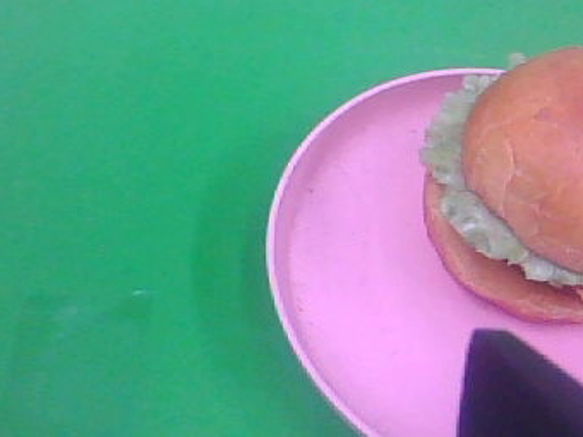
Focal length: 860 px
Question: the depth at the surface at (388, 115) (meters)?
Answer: 0.425

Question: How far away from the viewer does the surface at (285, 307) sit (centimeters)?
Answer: 35.5

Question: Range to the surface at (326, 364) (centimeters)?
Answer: 36.3

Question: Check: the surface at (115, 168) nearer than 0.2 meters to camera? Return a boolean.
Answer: false

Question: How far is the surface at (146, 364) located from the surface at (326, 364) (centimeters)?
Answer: 7.5

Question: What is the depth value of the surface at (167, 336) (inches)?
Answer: 14.5

